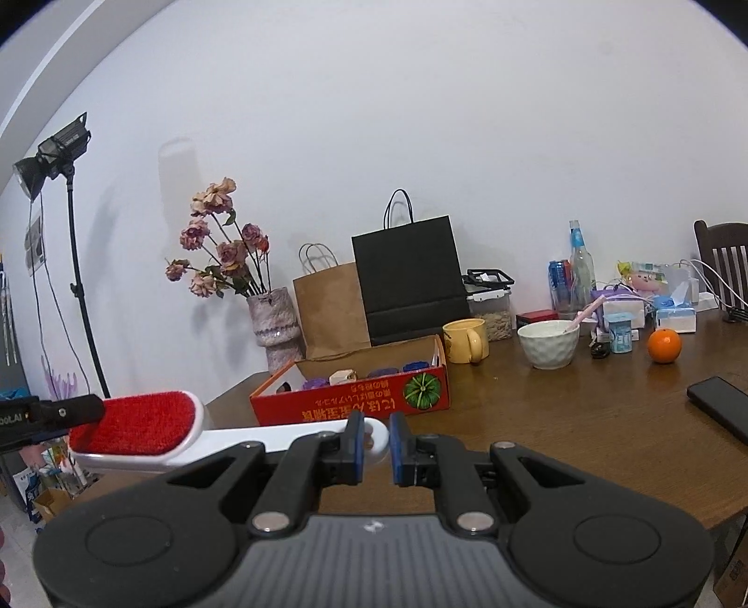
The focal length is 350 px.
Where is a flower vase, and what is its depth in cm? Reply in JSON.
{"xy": [276, 328], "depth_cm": 92.6}
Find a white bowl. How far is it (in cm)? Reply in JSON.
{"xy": [549, 349], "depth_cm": 53.7}
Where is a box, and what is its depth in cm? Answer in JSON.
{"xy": [385, 395], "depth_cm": 52.2}
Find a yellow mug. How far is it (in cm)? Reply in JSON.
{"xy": [466, 338], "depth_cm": 69.6}
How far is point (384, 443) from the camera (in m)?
0.139
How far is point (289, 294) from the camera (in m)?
1.009
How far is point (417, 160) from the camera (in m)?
0.859
